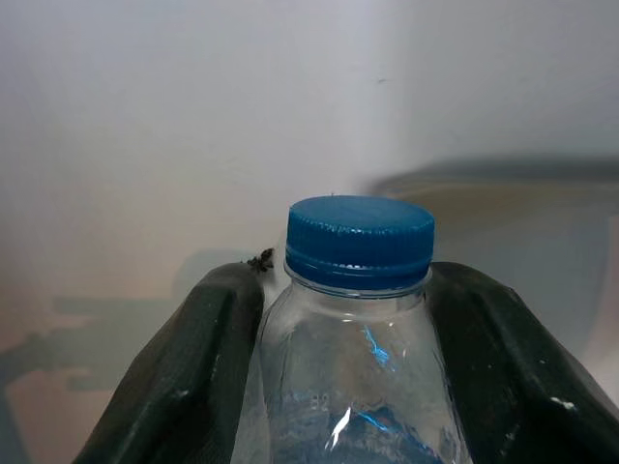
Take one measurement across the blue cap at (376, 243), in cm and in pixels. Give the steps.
Physical size ≈ 2.9 cm
Edges: (286, 243), (432, 243)
Size in pixels = 432 - 286 = 146 px
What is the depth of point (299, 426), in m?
0.084
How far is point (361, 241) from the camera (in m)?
0.069
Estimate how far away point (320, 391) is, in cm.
8.3
